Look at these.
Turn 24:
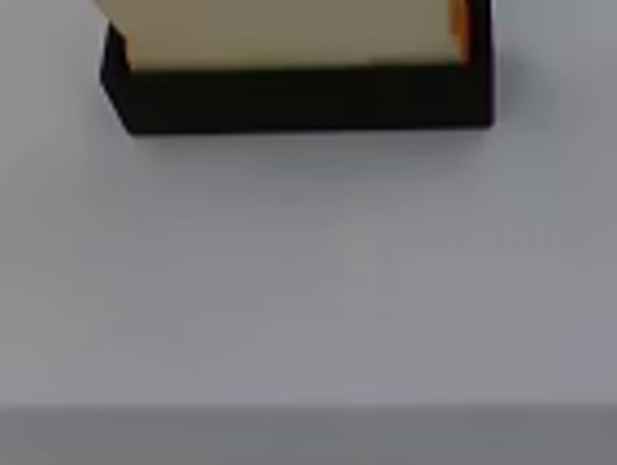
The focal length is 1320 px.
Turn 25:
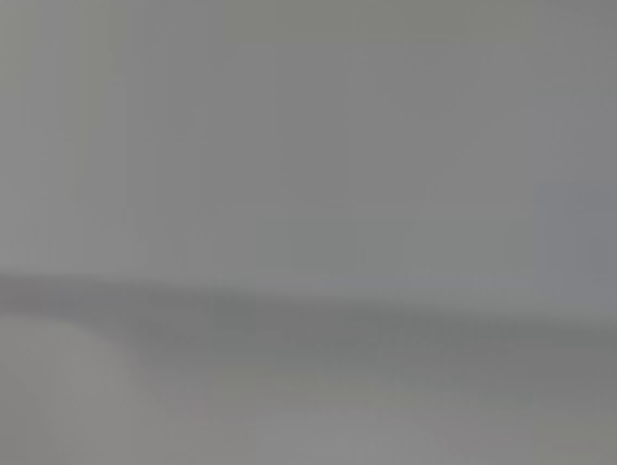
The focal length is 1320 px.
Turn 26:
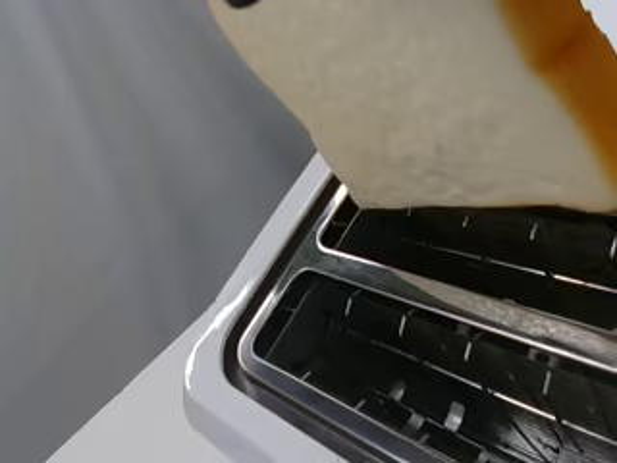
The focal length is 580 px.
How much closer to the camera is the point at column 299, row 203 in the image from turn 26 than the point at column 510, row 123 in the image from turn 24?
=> 6.8 inches
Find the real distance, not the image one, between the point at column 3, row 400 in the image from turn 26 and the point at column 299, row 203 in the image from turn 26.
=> 19.1 inches
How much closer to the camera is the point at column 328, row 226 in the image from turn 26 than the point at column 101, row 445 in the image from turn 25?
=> 5.4 inches
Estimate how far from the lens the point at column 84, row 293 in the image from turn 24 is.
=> 16.2 inches
